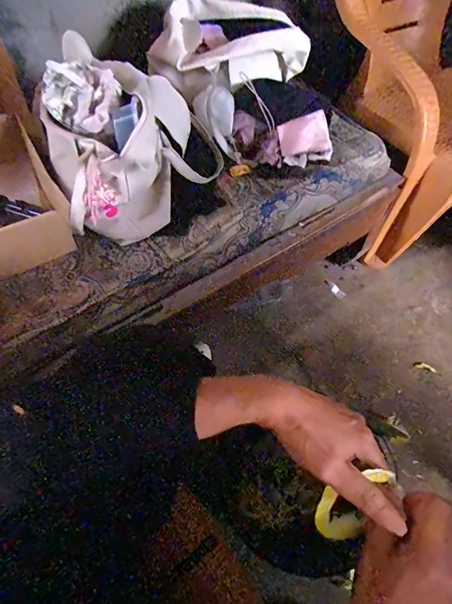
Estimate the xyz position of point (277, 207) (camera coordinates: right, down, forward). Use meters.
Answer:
(0.097, -0.179, 0.716)

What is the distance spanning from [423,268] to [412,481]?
581mm

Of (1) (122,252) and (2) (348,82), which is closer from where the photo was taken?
(1) (122,252)

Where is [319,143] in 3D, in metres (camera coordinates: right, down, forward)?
(0.182, -0.308, 0.735)

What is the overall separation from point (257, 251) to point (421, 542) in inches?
27.71

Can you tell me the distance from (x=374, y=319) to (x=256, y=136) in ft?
1.887

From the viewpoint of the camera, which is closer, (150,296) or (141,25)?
(150,296)

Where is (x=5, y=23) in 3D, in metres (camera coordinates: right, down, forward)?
(-0.430, -0.541, 0.735)

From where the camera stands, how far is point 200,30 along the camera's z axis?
74.2 cm

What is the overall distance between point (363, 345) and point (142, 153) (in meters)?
0.729

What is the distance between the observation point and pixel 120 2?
841mm

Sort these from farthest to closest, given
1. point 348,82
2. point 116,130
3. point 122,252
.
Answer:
1. point 348,82
2. point 122,252
3. point 116,130

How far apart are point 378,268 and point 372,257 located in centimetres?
4.0

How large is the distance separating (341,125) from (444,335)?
1.999ft

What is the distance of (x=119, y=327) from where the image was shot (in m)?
0.642

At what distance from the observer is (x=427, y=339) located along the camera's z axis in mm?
1000

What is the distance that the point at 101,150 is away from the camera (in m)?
0.535

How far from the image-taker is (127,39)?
0.909 metres

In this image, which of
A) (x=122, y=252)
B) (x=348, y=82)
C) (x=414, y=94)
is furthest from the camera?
(x=348, y=82)

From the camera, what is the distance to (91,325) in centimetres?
61.0

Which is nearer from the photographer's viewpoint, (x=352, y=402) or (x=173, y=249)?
(x=173, y=249)

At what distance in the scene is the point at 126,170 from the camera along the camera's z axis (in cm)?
52.6

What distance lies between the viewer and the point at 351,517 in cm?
32.0
